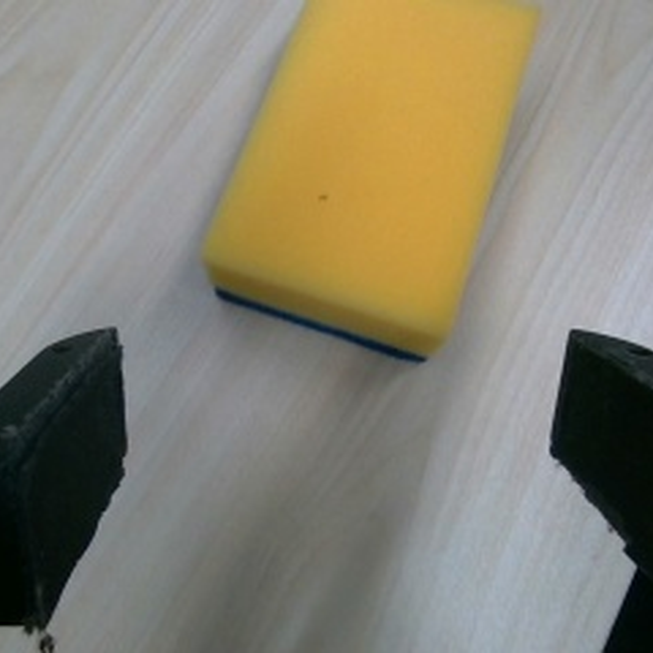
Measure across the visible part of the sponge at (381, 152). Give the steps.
True size: about 6.7 cm
Edge pixels: (260, 113), (490, 188)
Size in the image = sqrt((490 - 260)^2 + (188 - 113)^2) = 242 px
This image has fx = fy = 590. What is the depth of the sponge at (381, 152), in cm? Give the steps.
Distance = focal length * true size / size in the image = 590 * 6.7 / 242 = 16.3 cm
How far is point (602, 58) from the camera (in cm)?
20.8
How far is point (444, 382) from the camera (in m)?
0.181
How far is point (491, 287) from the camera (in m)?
0.188
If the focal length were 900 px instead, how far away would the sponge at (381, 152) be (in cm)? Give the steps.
Distance = focal length * true size / size in the image = 900 * 6.7 / 242 = 24.9 cm
